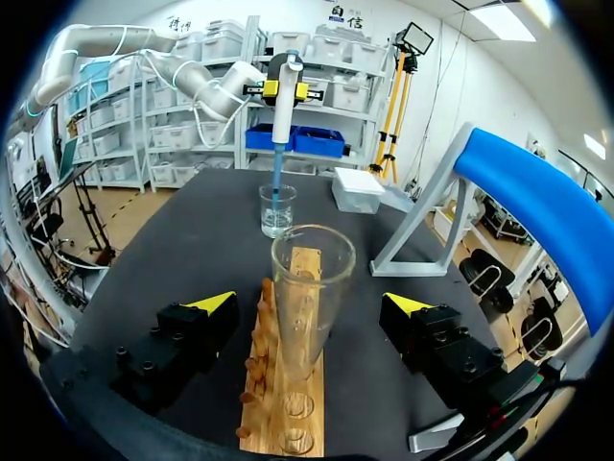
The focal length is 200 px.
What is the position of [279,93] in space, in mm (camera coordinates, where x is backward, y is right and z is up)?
(-235, -43, 180)

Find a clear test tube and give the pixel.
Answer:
(309,279)

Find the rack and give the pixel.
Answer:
(287, 413)

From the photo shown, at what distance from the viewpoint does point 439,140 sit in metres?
2.034

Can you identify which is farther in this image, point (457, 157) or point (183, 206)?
point (183, 206)

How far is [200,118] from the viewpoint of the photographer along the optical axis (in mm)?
1802

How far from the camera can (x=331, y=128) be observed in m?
2.034

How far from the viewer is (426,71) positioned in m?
1.546

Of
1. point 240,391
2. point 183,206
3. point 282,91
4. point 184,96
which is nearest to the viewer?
point 240,391

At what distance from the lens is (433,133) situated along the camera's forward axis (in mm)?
1992

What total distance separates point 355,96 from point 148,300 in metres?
1.710

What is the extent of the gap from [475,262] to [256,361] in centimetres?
113.0

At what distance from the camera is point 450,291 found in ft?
0.975

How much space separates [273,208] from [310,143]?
1404mm

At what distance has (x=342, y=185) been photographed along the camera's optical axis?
17.64 inches

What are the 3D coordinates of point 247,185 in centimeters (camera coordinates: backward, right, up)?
(-53.6, -17.8, 10.8)

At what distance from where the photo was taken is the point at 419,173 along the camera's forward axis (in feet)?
7.552

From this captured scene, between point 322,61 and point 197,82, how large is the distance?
1293 millimetres

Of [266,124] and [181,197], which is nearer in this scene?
[181,197]
